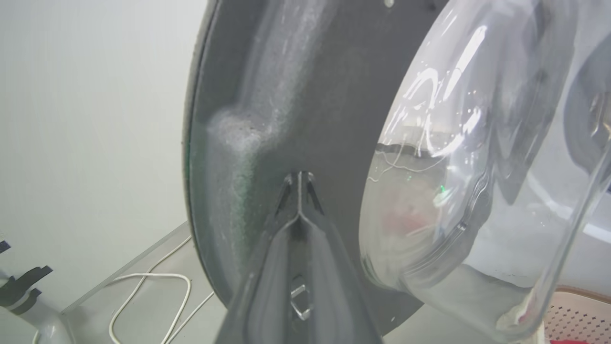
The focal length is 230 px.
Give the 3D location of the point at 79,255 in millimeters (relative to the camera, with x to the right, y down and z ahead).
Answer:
(-692, 281, 702)

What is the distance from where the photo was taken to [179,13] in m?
0.685

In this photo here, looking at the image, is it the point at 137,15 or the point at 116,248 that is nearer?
the point at 137,15

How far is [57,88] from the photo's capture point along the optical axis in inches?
21.73

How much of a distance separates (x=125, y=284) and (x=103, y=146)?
474 mm

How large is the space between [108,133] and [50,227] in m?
0.307

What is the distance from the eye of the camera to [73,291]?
2.348 ft

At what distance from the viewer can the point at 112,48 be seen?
0.604 m

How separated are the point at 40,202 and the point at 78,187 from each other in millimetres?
90

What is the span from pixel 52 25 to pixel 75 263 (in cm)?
67.3

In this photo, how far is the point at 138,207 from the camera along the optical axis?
786 millimetres

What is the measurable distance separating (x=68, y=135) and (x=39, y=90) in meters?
0.123

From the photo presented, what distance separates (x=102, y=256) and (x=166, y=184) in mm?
301

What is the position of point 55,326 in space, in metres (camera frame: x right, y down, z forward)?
(-0.709, 0.461, 0.621)

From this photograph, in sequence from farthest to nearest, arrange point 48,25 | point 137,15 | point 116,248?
point 116,248, point 137,15, point 48,25

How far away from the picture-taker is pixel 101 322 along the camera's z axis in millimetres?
662

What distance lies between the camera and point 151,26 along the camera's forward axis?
64.7cm

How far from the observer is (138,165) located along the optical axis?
2.442ft

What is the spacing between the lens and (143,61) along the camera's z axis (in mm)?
663

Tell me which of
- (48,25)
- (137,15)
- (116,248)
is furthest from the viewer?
(116,248)

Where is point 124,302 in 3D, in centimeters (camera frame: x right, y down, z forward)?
(-56.1, 42.9, 71.5)

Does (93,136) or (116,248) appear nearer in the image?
(93,136)

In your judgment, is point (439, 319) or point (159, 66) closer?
point (439, 319)
